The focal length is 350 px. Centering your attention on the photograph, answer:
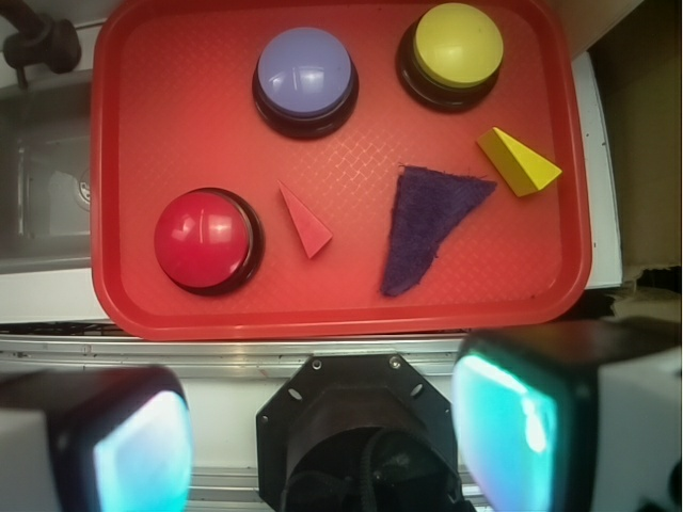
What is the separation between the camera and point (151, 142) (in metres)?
0.30

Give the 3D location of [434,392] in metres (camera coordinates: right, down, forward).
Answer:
(0.086, 0.102, 0.271)

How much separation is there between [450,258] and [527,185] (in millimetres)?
85

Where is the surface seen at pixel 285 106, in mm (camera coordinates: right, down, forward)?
(-30, -119, 267)

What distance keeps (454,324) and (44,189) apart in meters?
0.38

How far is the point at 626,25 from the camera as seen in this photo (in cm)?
27.2

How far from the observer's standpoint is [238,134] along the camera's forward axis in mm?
299

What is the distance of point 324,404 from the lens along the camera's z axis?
9.76 inches

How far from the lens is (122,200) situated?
0.30 metres

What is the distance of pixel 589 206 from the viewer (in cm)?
31.2

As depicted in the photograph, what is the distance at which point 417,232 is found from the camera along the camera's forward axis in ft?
0.94

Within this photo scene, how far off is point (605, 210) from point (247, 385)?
1.196ft

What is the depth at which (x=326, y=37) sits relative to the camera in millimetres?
265

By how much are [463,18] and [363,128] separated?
0.379ft

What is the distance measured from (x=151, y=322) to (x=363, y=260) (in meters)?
0.18

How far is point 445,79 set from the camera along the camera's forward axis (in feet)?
0.89

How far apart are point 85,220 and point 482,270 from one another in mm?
350

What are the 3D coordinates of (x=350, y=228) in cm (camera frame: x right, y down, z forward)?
(2.2, -2.7, 29.7)
